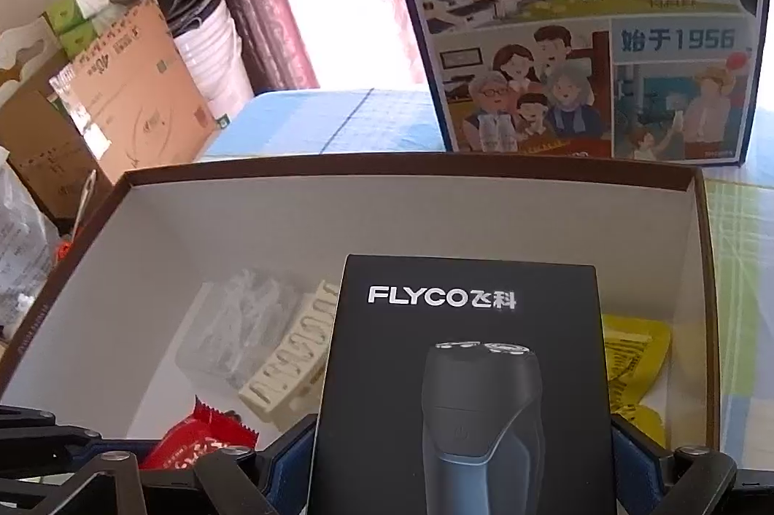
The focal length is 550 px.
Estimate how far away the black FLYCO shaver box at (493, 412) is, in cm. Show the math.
Physical size ≈ 6.9 cm
Edges: (320, 419), (608, 409)
Apparent size = √((608 − 320)² + (419 − 409)²) = 288 px
Depth = focal length × physical size ÷ apparent size = 550 × 6.9 ÷ 288 = 13.2 cm
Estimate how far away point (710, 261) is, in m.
0.19
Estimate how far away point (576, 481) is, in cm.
11.7
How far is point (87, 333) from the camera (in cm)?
28.5
